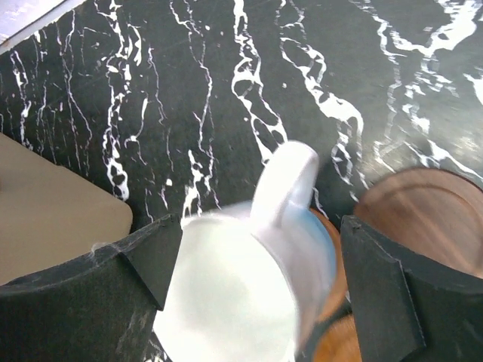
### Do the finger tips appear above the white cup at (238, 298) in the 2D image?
yes

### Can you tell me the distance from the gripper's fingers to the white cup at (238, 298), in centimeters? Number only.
3.6

